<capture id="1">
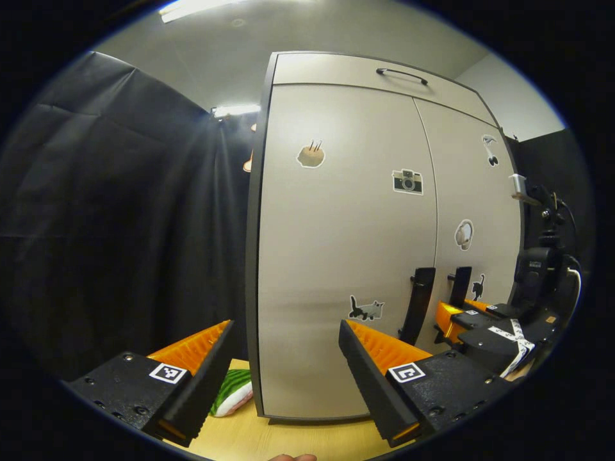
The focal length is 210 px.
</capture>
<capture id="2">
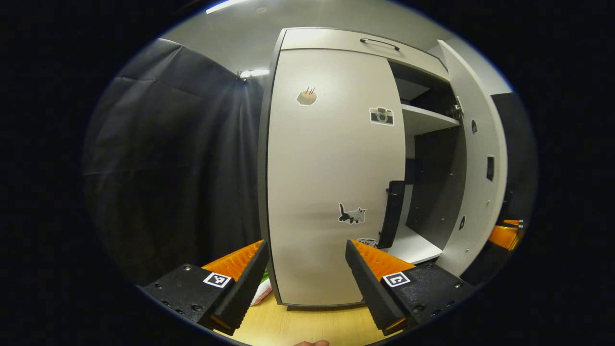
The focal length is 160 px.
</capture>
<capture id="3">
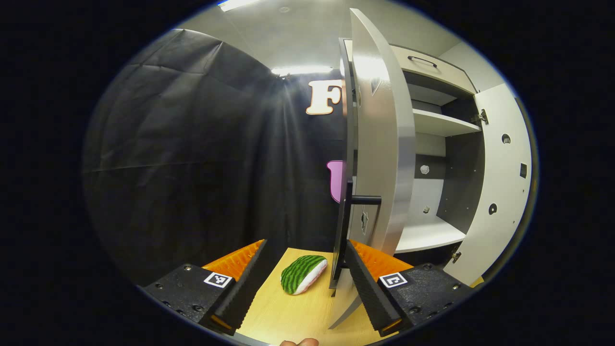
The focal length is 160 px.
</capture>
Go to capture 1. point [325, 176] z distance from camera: 257mm
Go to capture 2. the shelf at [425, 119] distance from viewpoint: 299mm
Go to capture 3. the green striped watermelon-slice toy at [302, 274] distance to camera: 435mm
